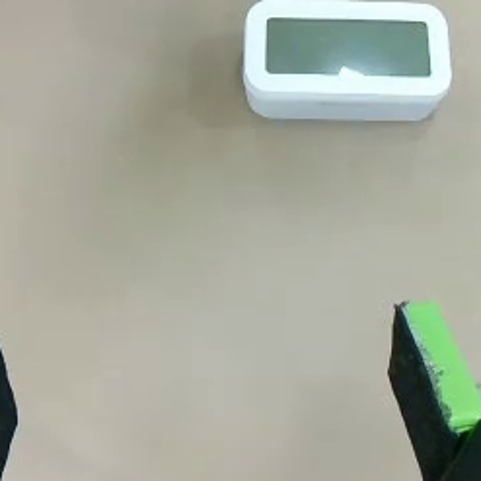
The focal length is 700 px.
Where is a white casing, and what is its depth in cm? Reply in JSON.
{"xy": [349, 98], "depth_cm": 44.0}
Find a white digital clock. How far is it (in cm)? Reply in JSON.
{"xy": [359, 61], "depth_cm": 44.2}
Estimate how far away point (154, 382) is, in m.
0.437
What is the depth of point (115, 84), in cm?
50.8
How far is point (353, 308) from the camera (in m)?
0.436
